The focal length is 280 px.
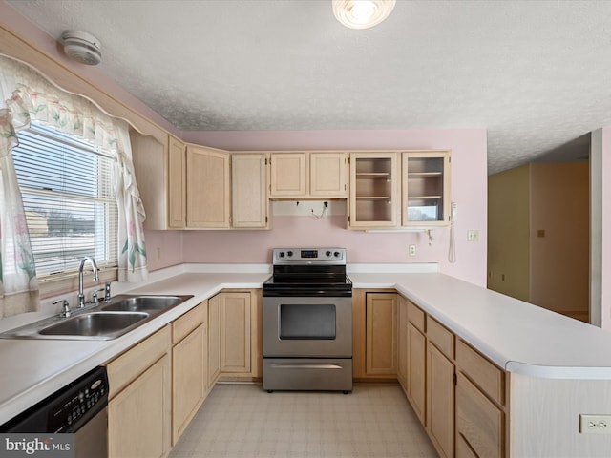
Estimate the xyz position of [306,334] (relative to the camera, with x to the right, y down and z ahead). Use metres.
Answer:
(0.01, 0.85, 2.29)

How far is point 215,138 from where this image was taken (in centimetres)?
299

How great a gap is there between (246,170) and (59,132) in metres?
1.35

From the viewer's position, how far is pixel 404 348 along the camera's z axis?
2.18 m

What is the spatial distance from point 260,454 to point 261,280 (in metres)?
1.22

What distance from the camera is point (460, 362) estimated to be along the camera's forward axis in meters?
1.31

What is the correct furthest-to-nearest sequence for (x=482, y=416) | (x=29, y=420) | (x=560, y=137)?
(x=560, y=137), (x=482, y=416), (x=29, y=420)

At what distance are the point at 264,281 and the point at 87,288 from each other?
3.91 feet

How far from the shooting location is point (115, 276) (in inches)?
77.4

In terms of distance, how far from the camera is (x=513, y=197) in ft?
15.8

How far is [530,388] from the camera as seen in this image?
0.96m

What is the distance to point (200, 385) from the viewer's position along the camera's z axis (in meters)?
1.97

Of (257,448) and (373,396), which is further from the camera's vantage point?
(373,396)

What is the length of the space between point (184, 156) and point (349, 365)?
2.22 metres

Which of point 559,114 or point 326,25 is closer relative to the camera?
point 326,25

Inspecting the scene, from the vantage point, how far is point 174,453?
5.52 feet

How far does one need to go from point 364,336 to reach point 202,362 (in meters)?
1.26

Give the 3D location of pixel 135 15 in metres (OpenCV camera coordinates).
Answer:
(-0.82, -1.03, 1.36)

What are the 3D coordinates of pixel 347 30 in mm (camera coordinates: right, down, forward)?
(212, -1015, 1441)

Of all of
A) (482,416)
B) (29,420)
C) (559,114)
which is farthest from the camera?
(559,114)

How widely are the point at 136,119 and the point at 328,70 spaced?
129 cm

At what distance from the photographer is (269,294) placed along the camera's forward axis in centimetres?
229

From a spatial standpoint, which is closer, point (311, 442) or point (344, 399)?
point (311, 442)
